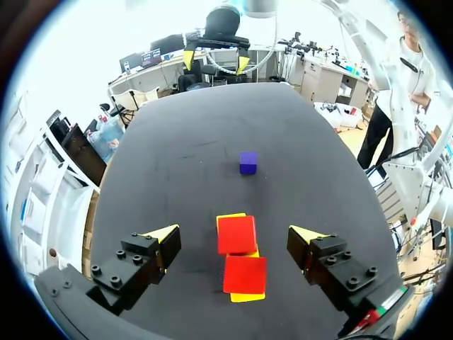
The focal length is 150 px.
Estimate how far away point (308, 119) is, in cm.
40.3
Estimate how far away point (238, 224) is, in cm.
11.6
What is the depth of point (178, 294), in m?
0.16
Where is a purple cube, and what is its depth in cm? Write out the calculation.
Pixel: (249, 157)
Opposite edges: (248, 151), (248, 173)
Size in the image = 173 - 151 = 22 px
True size ≈ 4.2 cm
Depth = focal length * true size / size in the image = 150 * 4.2 / 22 = 28.6 cm
